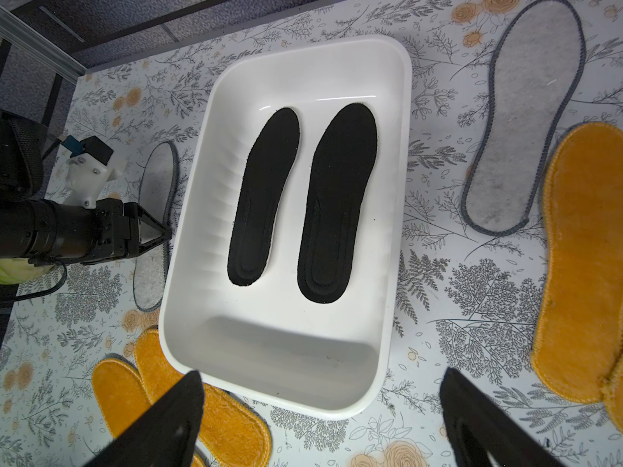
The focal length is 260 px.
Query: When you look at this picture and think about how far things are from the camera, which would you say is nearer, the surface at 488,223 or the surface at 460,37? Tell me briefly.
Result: I'd say the surface at 488,223.
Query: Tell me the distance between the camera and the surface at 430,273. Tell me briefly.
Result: Its depth is about 27.3 cm.
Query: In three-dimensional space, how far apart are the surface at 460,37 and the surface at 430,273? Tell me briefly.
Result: That's roughly 27.5 cm.
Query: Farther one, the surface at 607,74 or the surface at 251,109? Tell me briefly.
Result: The more distant is the surface at 251,109.
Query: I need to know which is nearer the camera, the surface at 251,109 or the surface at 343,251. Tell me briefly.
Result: The closer one is the surface at 343,251.
